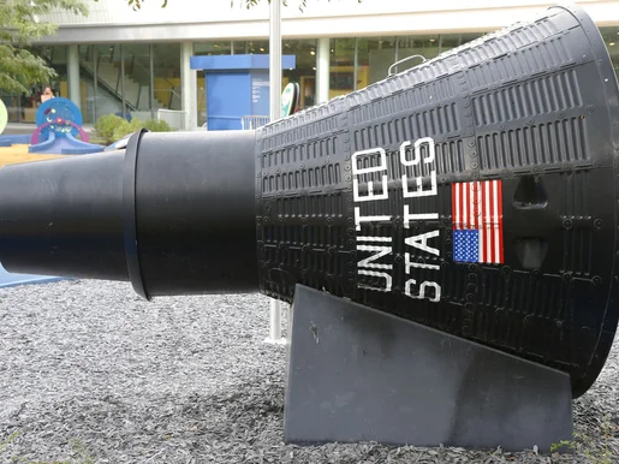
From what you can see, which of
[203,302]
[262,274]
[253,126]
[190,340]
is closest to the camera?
[262,274]

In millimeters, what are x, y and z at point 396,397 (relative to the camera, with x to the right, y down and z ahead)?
(338, 646, 2806)

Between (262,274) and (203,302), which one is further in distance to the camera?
(203,302)

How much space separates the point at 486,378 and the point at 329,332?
2.07ft

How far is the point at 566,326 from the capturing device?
2640 mm

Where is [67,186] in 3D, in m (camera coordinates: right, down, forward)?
(-0.98, -0.18, 2.92)

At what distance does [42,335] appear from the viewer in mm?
4623

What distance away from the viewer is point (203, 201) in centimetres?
286

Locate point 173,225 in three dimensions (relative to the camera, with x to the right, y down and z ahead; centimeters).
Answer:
(-54, -3, 285)

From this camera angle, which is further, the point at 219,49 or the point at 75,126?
the point at 219,49

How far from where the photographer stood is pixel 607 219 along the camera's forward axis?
8.14ft

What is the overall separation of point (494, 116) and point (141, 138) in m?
1.44

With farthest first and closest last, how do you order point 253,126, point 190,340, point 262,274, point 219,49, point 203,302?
1. point 219,49
2. point 253,126
3. point 203,302
4. point 190,340
5. point 262,274

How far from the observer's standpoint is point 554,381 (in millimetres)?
2759

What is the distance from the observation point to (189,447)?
2.91 meters

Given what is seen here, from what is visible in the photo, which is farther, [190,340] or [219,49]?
[219,49]

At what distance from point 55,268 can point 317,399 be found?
1216mm

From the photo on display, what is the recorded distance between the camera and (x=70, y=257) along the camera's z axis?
9.69 ft

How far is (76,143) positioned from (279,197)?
57.0 feet

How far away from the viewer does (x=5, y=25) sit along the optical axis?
15248mm

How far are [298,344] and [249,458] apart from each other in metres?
0.48

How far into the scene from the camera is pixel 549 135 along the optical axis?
2519 millimetres

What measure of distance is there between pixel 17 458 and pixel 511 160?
220cm
